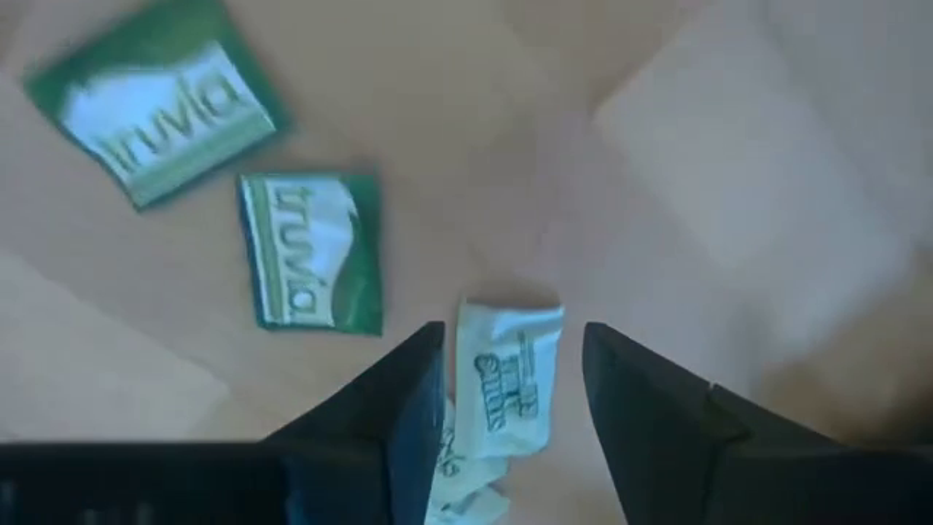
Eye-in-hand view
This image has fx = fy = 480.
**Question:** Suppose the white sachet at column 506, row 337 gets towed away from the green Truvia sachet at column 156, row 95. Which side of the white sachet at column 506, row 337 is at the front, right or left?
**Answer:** Right.

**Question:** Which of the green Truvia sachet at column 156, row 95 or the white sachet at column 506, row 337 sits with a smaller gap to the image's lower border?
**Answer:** The white sachet.

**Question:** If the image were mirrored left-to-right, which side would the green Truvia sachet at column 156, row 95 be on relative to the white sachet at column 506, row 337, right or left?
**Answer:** Right.

